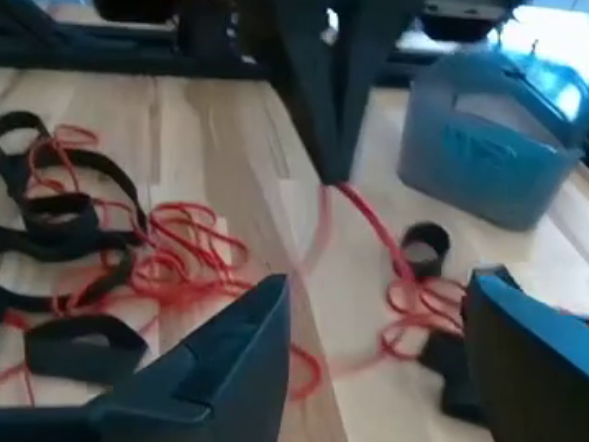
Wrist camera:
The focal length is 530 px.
<question>Is point (407,181) located more distant from the camera compared to point (99,255)?</question>
<answer>yes</answer>
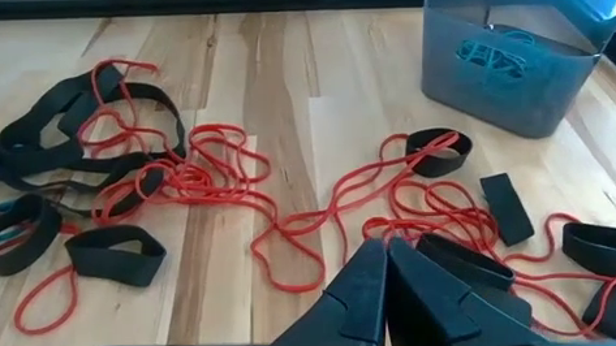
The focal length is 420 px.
<question>Is point (374,263) located more distant from the camera compared to point (106,147)?</question>
<answer>no</answer>
